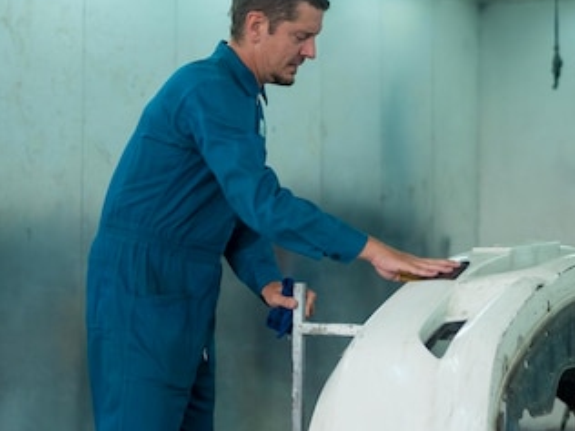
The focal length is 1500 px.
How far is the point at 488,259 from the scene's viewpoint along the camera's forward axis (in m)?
3.21

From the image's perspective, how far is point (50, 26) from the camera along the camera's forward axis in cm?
449

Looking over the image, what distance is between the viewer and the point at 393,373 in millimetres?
2789

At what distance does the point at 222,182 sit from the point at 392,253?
1.18 feet

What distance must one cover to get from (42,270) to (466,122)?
301cm

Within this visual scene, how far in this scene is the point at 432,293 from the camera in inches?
119

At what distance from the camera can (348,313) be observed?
600 cm

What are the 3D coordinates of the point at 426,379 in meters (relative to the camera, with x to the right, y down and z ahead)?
(0.25, 0.30, 2.76)

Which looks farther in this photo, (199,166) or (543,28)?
(543,28)

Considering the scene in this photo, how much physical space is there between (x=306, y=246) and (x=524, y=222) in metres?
4.25

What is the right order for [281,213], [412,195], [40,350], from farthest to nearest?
1. [412,195]
2. [40,350]
3. [281,213]

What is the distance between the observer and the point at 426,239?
6591 mm

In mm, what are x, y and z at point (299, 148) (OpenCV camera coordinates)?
(44, -253, 5633)

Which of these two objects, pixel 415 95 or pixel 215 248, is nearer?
pixel 215 248

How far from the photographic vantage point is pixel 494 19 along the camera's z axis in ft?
23.2

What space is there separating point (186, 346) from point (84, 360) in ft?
5.11

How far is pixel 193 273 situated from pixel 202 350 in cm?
17

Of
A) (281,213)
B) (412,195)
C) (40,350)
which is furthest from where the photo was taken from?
(412,195)

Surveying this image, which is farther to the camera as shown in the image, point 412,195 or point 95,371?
point 412,195

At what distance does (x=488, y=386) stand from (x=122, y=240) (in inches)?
33.2

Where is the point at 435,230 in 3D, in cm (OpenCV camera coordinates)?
(66, 6, 667)

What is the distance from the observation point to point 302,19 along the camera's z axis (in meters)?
3.16

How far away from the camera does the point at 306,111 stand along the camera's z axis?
5.69 m
